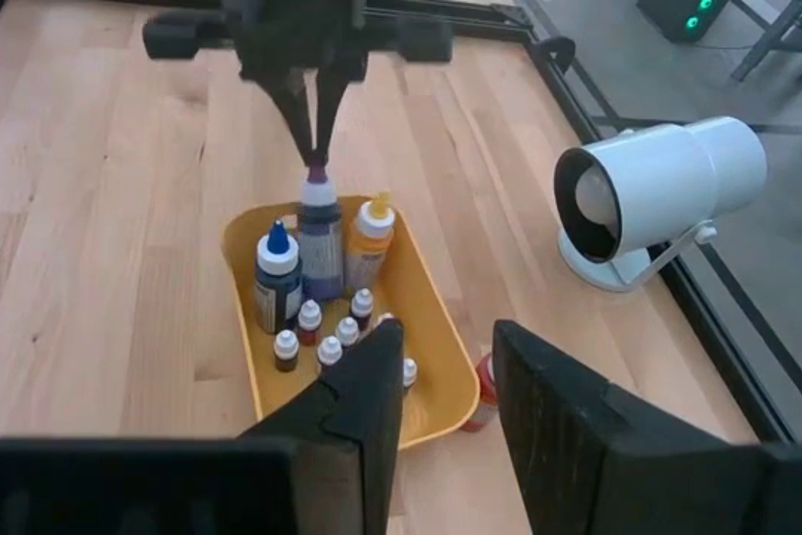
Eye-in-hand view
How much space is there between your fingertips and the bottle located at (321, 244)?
0.263 metres
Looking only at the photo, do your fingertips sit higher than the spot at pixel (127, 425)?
yes
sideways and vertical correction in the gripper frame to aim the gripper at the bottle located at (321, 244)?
0.074 metres left, 0.056 metres down
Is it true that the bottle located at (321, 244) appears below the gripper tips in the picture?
no
